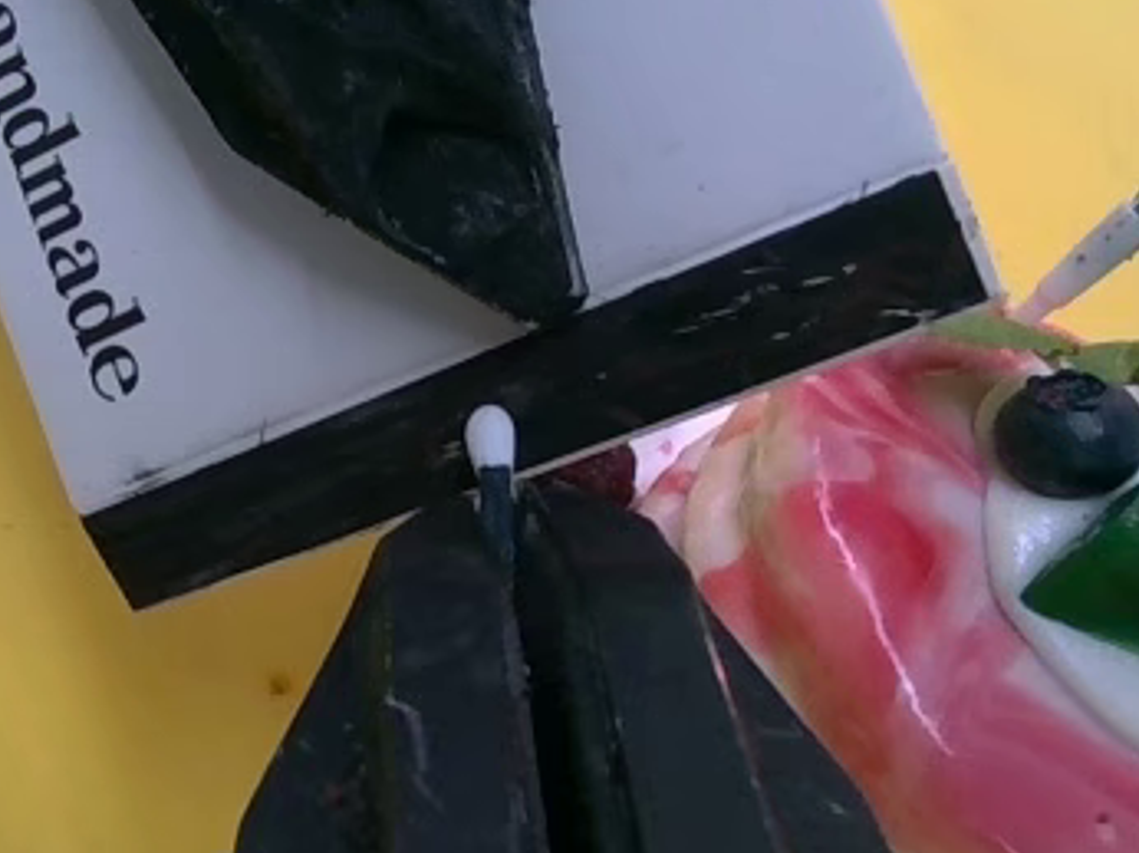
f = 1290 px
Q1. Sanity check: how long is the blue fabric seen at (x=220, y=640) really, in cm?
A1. I'd need a view that shows the blue fabric, and this one doesn't.

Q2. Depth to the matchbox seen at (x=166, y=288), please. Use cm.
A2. 12.2 cm.

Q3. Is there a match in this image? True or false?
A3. true

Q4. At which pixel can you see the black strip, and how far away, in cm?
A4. (x=594, y=383), 11.5 cm

